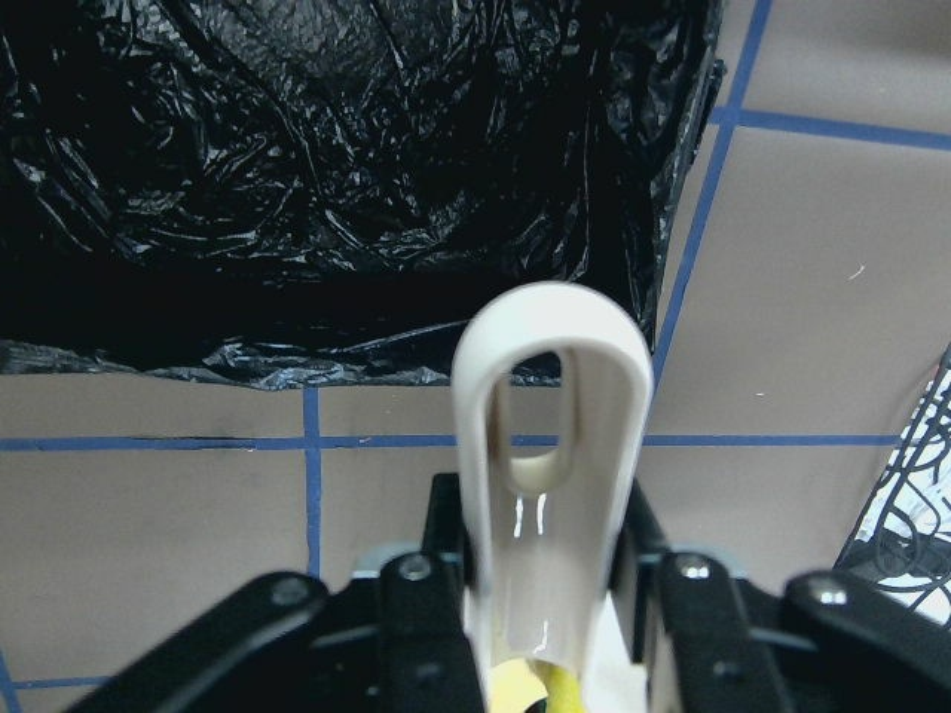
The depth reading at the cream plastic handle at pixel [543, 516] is 15.7 cm.
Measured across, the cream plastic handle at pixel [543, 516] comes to 3.3 cm.
